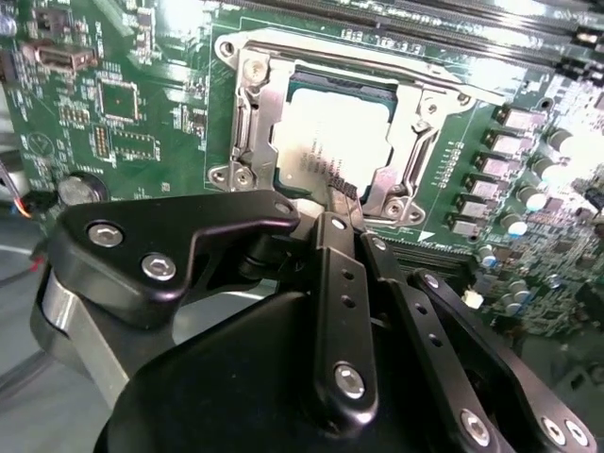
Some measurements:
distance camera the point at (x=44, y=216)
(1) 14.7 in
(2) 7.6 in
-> 2
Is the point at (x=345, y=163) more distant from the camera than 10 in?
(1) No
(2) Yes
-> 1
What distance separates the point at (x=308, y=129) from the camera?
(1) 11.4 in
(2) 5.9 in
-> 2
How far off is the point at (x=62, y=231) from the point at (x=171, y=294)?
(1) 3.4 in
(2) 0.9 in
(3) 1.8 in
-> 2
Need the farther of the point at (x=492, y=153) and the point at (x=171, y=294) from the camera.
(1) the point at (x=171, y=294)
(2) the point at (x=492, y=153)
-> 2
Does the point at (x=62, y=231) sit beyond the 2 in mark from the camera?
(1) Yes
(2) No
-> 1
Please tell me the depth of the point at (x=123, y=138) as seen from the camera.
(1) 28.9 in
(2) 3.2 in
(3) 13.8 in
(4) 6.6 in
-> 4
